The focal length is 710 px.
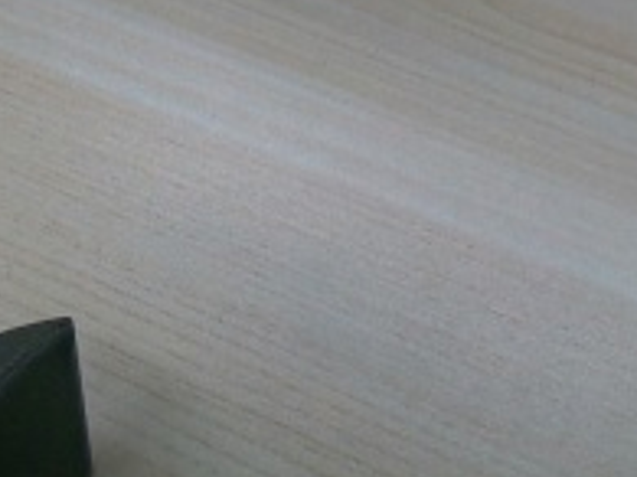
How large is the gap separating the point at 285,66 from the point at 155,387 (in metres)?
0.064

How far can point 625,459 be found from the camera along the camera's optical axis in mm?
93

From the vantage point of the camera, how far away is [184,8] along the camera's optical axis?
14.4 cm

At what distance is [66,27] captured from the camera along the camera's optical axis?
14.3 cm

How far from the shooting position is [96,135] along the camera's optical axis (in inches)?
5.06

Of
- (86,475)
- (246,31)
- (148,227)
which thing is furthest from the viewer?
(246,31)

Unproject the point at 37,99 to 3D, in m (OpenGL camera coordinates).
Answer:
(-0.050, 0.025, -0.134)

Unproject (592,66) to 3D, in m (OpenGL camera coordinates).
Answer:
(0.051, 0.032, -0.131)

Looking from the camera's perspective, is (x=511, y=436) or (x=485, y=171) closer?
(x=511, y=436)

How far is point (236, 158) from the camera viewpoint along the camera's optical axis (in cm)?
12.4

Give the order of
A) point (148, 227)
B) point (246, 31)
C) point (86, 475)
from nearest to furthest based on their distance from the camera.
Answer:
1. point (86, 475)
2. point (148, 227)
3. point (246, 31)

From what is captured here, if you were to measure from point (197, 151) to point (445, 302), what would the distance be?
0.165 feet

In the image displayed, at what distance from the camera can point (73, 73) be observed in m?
0.137

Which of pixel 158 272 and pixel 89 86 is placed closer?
pixel 158 272

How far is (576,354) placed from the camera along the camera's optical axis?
10.2cm

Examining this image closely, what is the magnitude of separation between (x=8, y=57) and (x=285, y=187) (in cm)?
6.1

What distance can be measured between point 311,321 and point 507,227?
0.035 meters

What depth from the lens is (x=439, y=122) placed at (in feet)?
0.414

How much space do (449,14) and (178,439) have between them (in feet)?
0.308

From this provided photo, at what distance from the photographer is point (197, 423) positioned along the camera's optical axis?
10.0cm

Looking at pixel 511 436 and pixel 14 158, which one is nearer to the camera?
pixel 511 436

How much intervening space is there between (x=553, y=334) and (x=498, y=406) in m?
0.015

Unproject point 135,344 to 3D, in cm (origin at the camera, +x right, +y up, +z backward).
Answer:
(-2.7, -1.6, -10.7)
